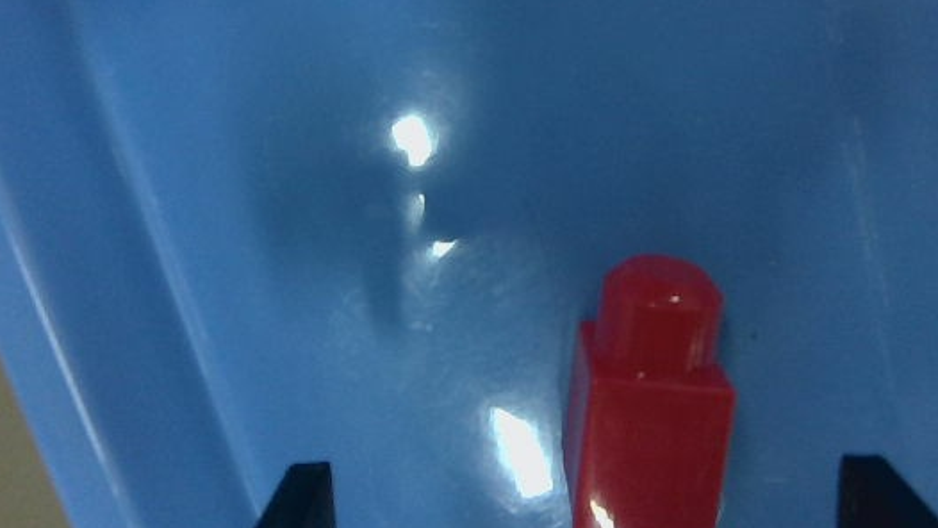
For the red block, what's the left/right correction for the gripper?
Estimate: 1.6 cm to the right.
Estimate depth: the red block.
Estimated at 17.5 cm.
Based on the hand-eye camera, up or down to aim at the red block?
Shift up.
